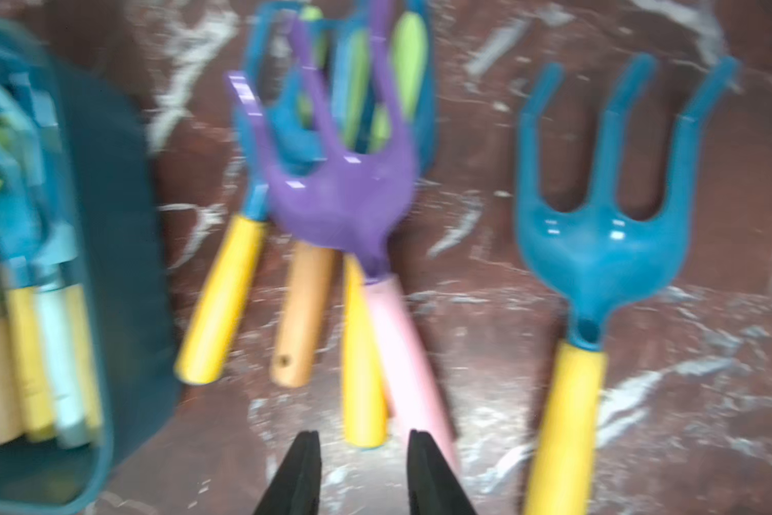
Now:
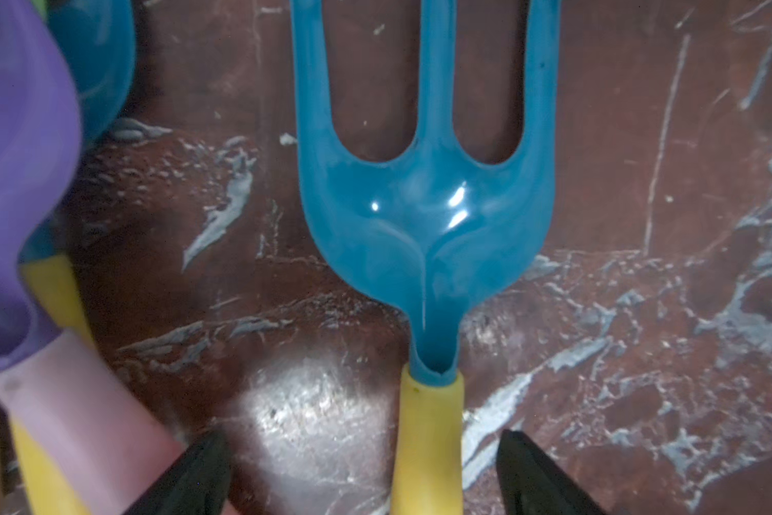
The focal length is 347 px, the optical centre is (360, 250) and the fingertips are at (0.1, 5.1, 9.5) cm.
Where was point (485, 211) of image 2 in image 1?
[632, 248]
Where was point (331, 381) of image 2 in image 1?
[506, 344]
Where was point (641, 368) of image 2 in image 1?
[765, 391]
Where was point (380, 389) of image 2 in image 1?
[538, 357]
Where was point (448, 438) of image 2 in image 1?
[592, 391]
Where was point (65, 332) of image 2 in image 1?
[392, 275]
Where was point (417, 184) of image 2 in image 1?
[585, 227]
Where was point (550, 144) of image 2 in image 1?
[687, 212]
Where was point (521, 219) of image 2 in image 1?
[658, 257]
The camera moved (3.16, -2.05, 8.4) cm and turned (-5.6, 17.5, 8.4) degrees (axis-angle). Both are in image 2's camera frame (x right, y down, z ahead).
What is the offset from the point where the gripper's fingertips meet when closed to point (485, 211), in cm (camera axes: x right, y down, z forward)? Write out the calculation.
In image 1: (632, 248)
Lens distortion: small
Without the rotation = (632, 248) rotated by (5.6, -17.5, -8.4) degrees = (487, 190)
Shift in y = 190 - 211 = -21 px
Pixels from centre = 190 - 250 = -60 px
Depth = (focal length × move down - pixels from centre × move ahead) / shift = (347 × (-2.05) - (-60) × 8.4) / (-21) = (-711.35 - (-504)) / (-21) = -207.35 / (-21) = 9.9 cm
Right of the camera = (x - centre x) × depth / focal length = (485 - 360) × 9.9 / 347 = 3.6 cm
Down from the camera = (y - centre y) × depth / focal length = (211 - 250) × 9.9 / 347 = -1.1 cm
From the fingertips = (right, down, depth) - fingertips = (3.6, -1.1, 9.9) - (0.1, 5.1, 9.5) = (3.5, -6.2, 0.4) cm
Between the fingers? no
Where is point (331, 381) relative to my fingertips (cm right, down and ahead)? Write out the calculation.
In image 1: (506, 344)
Lens distortion: small
Without the rotation = (506, 344) rotated by (5.6, -17.5, -8.4) degrees = (399, 290)
Shift in y = 290 - 381 = -91 px
Pixels from centre = 290 - 250 = 40 px
Depth = (focal length × move down - pixels from centre × move ahead) / shift = (347 × (-2.05) - 40 × 8.4) / (-91) = (-711.35 - 336) / (-91) = -1047.35 / (-91) = 11.5 cm
Right of the camera ≈ -1.0 cm
Down from the camera ≈ 4.0 cm
From the fingertips = (right, down, depth) - fingertips = (-1.0, 4.0, 11.5) - (0.1, 5.1, 9.5) = (-1.1, -1.1, 2.0) cm
Between the fingers? no
